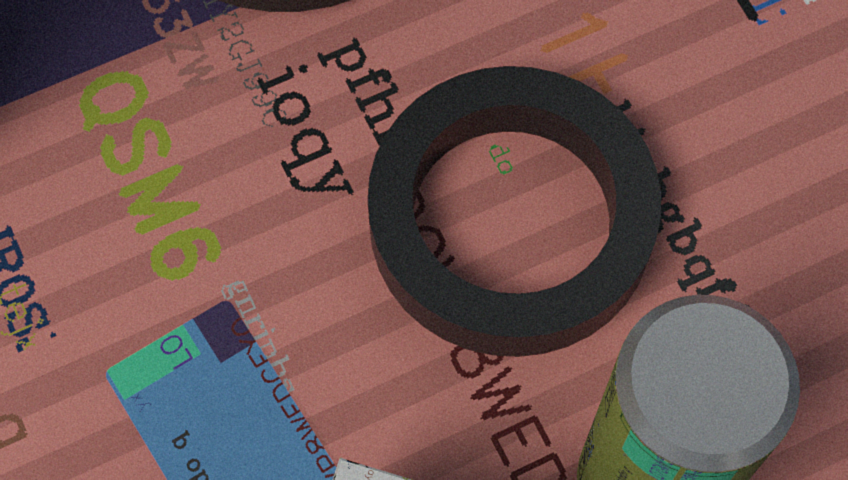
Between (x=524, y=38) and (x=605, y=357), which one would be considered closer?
(x=605, y=357)

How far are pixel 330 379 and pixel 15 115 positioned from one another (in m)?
0.167

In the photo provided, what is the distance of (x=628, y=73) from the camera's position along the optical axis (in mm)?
648

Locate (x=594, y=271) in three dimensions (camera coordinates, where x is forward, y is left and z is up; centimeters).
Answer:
(59.1, -6.2, -1.2)

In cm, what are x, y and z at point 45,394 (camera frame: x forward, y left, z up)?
(59.9, 14.0, -5.7)

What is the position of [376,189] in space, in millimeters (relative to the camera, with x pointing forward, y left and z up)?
(603, 18, 19)

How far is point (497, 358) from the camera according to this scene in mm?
604

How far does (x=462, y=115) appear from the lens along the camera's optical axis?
24.18 inches

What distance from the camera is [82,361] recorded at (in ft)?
1.981

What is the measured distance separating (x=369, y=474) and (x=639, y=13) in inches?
9.73

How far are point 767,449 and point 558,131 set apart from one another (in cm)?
20.2

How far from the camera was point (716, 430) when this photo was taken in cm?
45.7

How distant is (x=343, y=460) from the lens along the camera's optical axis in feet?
1.668

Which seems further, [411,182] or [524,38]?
[524,38]

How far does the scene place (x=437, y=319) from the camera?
59.0 cm

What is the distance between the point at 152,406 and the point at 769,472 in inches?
8.94

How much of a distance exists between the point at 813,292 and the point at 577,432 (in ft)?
0.349

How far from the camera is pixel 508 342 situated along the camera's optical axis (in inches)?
23.19

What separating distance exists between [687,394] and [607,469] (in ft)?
0.209

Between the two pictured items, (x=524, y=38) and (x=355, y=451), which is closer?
(x=355, y=451)

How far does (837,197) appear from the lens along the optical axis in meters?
0.628
